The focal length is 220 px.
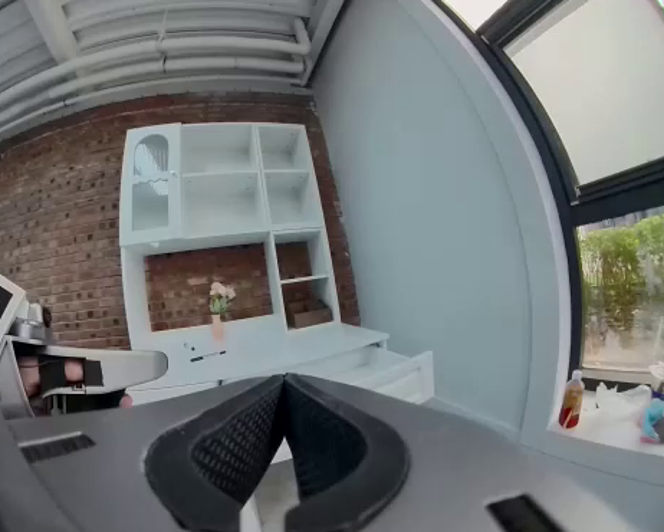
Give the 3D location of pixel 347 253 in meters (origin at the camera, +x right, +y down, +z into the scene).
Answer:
(0.107, -0.086, 1.544)

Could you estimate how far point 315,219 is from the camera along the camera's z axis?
1.170 m

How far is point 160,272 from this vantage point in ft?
3.252

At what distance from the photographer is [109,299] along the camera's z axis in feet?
2.735

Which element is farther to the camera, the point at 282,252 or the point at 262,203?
the point at 282,252

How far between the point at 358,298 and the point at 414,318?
494 mm

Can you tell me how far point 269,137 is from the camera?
1.177 meters

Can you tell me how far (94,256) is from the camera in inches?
31.79

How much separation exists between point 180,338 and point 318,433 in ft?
3.966

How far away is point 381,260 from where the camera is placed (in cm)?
126.7

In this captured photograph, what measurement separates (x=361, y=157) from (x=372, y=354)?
43.50 inches

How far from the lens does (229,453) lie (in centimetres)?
5.6

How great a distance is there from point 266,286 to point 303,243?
1.217ft

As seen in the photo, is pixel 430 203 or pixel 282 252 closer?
pixel 430 203

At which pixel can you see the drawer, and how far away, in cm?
(397,368), 54.5 cm

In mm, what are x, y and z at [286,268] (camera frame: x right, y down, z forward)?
(-280, 13, 1331)

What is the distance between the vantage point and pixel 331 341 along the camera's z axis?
80.9 centimetres

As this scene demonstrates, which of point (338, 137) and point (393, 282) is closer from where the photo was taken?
point (393, 282)
